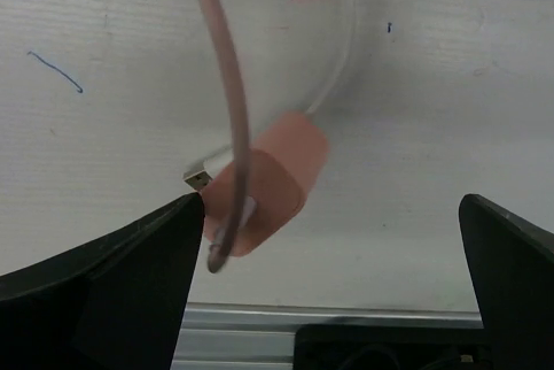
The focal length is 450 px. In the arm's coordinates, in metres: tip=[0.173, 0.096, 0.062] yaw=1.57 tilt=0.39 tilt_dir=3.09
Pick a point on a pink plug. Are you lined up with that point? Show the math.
Pink plug: at (291, 152)
Going straight down, the gripper lands at: (329, 138)
Gap right in the picture ≈ -0.013 m
Gap up in the picture ≈ 0.010 m (as if seen from straight overhead; perspective puts the point's pixel below the landing spot)
Picture right, in the arm's axes = (cos(yaw), sin(yaw)) = (cos(1.57), sin(1.57)) = (0.001, 1.000)
Picture up, in the arm's axes = (-sin(yaw), cos(yaw)) = (-1.000, 0.001)
Move = gap right × picture right + gap up × picture up = -0.013 × (0.001, 1.000) + 0.010 × (-1.000, 0.001) = (-0.010, -0.013) m
Goal = tip + move = (0.173, 0.096) + (-0.010, -0.013) = (0.163, 0.083) m
Length of the move = √((-0.010)² + (-0.013)²) = 0.016 m
Lined up (within 0.02 m)? 0.016 < 0.02, so yes
